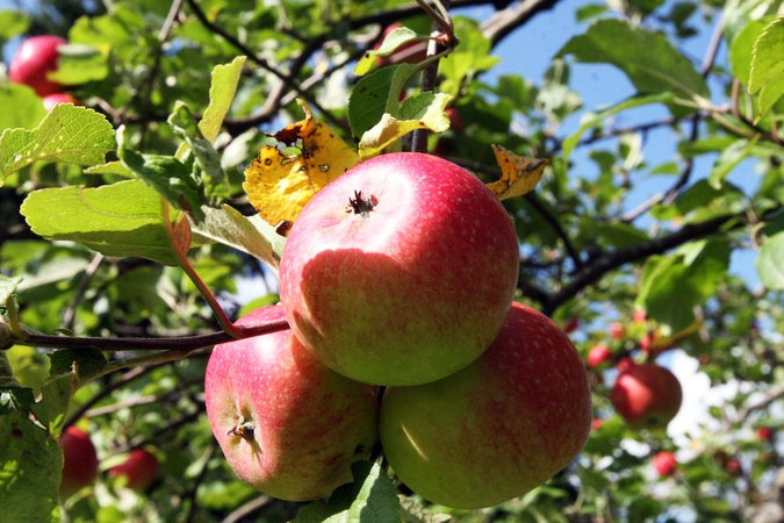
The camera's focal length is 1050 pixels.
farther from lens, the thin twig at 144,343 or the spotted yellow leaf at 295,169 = the spotted yellow leaf
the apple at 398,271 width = 7.1 cm
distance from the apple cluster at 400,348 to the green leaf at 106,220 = 10.1 cm
